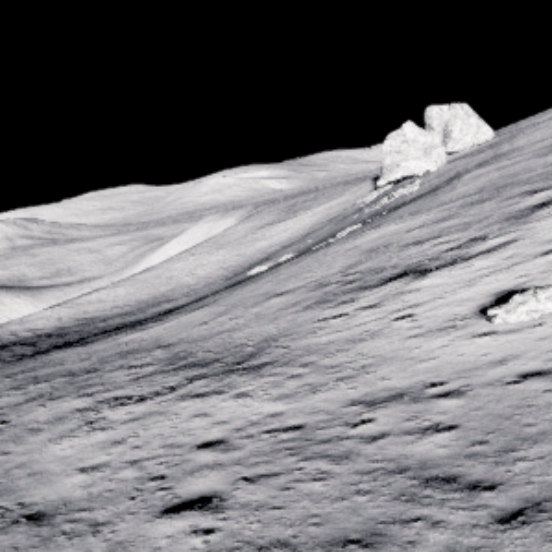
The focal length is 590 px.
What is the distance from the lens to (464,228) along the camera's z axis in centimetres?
3006

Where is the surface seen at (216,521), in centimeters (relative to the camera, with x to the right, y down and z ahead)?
(-125, 520, 1187)

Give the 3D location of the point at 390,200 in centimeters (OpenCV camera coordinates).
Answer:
(997, -641, 5538)

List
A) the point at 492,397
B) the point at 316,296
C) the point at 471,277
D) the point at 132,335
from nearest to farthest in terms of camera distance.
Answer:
the point at 492,397 < the point at 471,277 < the point at 316,296 < the point at 132,335

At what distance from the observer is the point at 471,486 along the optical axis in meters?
10.9

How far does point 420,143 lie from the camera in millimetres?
67659

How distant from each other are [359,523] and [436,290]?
13.6 m

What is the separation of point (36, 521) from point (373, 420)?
8.93m

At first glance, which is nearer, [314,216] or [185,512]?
[185,512]

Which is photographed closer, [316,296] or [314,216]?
[316,296]

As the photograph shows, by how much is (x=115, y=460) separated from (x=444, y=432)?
366 inches

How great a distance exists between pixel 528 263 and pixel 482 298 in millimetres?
2944

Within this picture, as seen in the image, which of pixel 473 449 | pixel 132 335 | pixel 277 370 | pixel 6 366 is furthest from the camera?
pixel 6 366

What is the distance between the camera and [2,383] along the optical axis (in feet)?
109

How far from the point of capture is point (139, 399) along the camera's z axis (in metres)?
21.8

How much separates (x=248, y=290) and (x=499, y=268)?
1672 centimetres

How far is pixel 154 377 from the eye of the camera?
79.7 feet

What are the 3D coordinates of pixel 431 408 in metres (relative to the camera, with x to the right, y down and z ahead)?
(3.66, 3.25, 14.30)

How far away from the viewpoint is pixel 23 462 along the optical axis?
18465mm

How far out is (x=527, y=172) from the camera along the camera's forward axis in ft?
124

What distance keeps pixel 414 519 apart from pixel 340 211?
6006 cm

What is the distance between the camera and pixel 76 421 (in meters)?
21.2

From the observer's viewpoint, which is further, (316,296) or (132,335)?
(132,335)
